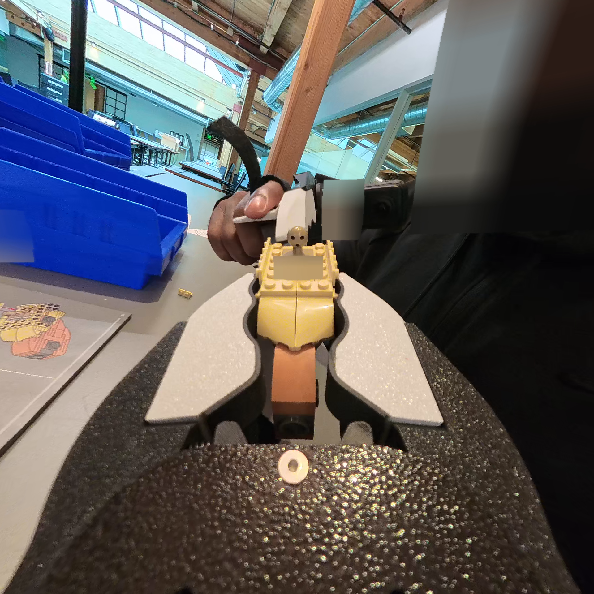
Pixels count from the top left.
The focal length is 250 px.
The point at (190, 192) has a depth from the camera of 149 cm.
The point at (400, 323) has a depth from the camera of 9 cm.
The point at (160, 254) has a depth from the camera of 28 cm.
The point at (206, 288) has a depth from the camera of 37 cm.
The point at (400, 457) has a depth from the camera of 5 cm.
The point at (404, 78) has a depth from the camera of 262 cm.
